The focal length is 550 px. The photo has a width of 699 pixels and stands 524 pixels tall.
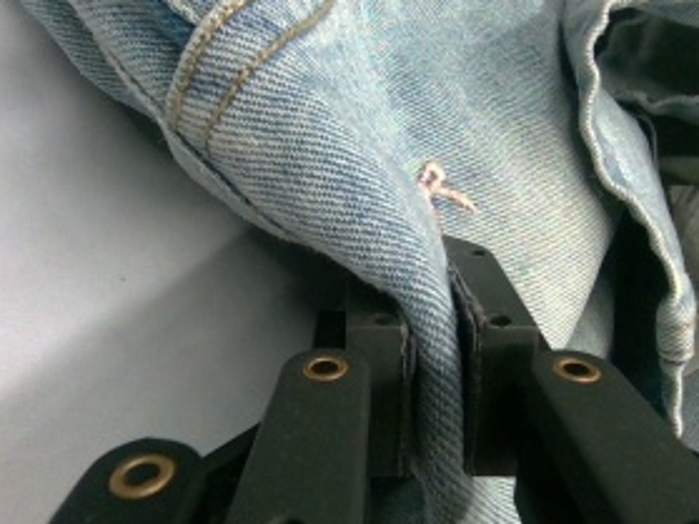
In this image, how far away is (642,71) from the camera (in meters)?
0.174

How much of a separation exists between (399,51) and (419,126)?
19mm

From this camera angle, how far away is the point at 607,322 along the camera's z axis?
0.160 metres

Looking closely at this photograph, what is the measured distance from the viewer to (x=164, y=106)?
0.278 feet

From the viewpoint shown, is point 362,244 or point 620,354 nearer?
point 362,244

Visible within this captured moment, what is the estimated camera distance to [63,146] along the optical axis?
11.6 cm

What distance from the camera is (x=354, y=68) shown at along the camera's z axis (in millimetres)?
96

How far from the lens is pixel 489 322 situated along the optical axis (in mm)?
76

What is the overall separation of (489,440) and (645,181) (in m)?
0.101

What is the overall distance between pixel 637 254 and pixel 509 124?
61 millimetres

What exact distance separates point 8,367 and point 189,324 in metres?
0.033

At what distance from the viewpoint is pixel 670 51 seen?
173 millimetres

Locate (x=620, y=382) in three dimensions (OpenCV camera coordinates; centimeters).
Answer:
(3.4, 1.5, 6.8)

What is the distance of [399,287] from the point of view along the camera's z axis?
0.265 feet

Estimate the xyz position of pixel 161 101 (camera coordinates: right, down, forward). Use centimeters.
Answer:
(-2.9, -2.5, 8.5)

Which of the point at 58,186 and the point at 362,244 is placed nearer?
the point at 362,244

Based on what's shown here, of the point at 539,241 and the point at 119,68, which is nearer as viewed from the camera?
the point at 119,68

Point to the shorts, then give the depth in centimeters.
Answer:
(339, 99), 8.5 centimeters
